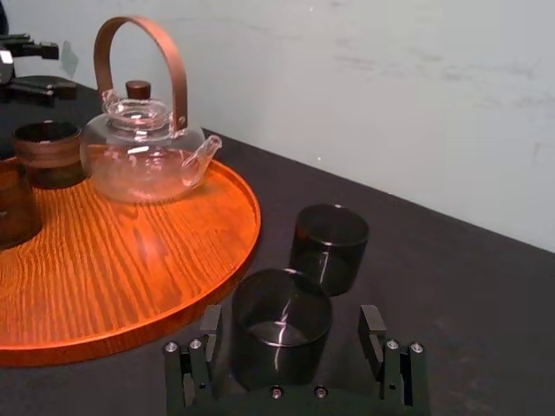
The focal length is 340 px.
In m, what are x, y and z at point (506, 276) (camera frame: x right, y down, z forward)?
(0.243, 0.067, 0.361)

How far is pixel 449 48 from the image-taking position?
1.277ft

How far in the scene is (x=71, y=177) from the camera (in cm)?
39.8

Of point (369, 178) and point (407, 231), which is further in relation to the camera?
point (369, 178)

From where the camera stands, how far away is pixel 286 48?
0.49 m

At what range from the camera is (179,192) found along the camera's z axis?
39.4 centimetres

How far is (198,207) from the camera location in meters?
0.40

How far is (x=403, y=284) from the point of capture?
33.2cm

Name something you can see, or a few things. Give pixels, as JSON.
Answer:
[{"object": "dark glass", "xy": [279, 334]}]

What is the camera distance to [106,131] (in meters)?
0.37

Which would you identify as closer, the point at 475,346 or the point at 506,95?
the point at 475,346

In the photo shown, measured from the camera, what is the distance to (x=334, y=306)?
299 mm

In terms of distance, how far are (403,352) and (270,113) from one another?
46.4 centimetres

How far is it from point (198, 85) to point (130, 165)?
29.9cm

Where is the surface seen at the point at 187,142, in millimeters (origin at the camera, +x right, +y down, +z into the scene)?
(-102, -79, 379)

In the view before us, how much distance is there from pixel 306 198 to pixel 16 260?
0.32 meters

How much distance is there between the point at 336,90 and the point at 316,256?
11.26 inches

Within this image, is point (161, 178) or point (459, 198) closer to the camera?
point (161, 178)
